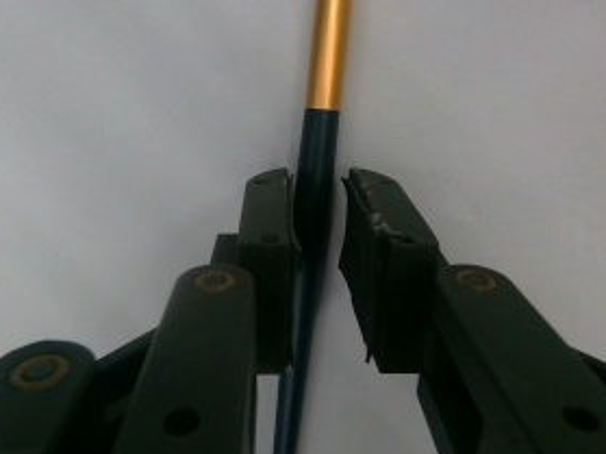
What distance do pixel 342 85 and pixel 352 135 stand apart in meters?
0.011

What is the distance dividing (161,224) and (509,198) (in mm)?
79

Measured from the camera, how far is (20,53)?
107 mm

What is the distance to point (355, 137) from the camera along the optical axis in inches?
4.07

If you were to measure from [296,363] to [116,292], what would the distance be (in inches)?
1.91

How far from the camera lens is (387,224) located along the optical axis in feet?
0.247

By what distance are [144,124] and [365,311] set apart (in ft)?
0.216

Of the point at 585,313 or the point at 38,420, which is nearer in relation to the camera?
the point at 38,420

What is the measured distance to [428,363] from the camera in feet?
0.248

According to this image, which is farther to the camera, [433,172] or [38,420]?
[433,172]

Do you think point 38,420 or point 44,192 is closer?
point 38,420

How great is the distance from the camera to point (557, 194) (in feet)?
0.334

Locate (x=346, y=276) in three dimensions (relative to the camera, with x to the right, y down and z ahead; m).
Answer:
(0.009, 0.010, 0.093)

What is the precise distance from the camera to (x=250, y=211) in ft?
0.265

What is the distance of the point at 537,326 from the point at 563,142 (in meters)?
0.053

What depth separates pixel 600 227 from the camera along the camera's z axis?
0.102 meters

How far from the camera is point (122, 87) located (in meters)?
0.106

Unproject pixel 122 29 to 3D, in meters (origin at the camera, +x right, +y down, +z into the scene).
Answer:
(-0.040, -0.044, 0.103)

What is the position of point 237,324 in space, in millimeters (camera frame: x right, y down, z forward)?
(-9, 13, 62)

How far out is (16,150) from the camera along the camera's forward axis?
0.368ft
